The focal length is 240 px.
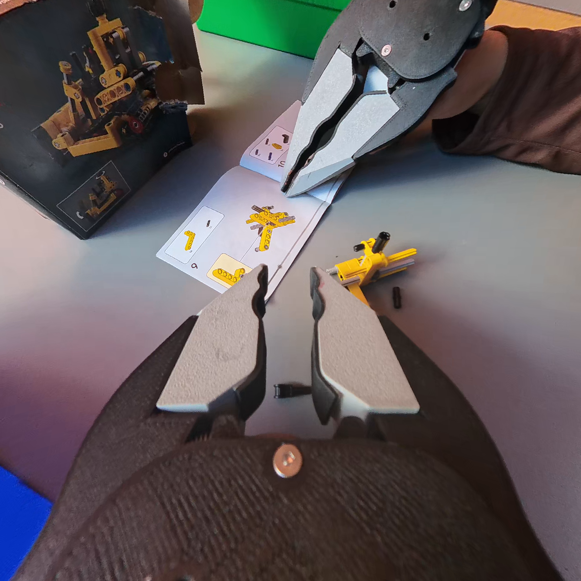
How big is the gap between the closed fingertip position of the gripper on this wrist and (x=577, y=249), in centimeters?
24.6

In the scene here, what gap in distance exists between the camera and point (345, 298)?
10.4cm

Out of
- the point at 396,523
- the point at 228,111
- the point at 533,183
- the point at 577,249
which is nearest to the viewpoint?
the point at 396,523

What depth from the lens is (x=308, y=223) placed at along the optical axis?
215mm

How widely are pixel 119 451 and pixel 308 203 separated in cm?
21.2

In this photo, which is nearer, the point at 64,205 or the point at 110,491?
the point at 110,491

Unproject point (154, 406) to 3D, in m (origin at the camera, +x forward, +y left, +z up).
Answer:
(0.064, 0.036, -0.030)

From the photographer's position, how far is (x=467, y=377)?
16.3cm

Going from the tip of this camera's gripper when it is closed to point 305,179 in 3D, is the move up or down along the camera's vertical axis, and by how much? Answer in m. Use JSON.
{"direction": "up", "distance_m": 0.079}

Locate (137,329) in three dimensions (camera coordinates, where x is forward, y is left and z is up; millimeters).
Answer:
(176, 110, -28)

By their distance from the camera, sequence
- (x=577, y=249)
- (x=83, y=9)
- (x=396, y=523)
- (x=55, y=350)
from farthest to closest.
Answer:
(x=577, y=249)
(x=55, y=350)
(x=83, y=9)
(x=396, y=523)

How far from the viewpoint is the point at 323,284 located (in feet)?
0.373

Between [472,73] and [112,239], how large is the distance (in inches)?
12.21

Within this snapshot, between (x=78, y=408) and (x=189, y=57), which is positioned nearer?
(x=78, y=408)

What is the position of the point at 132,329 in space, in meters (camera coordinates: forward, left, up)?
(0.176, 0.114, -0.028)

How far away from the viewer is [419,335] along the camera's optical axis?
0.175 m

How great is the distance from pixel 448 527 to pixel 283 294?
15.5 cm

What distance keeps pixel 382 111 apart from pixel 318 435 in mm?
219

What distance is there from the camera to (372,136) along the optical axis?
17.5 cm

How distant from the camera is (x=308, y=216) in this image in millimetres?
218

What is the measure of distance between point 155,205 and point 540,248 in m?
0.336

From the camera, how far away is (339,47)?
0.170 meters

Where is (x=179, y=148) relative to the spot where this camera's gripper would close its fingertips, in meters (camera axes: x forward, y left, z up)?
(0.093, 0.111, 0.128)

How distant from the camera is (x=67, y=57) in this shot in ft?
0.459

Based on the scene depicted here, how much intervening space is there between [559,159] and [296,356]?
0.305 m

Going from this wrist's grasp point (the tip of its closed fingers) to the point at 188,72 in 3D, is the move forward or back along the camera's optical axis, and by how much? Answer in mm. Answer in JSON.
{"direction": "forward", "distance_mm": 91}

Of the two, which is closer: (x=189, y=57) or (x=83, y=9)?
(x=83, y=9)
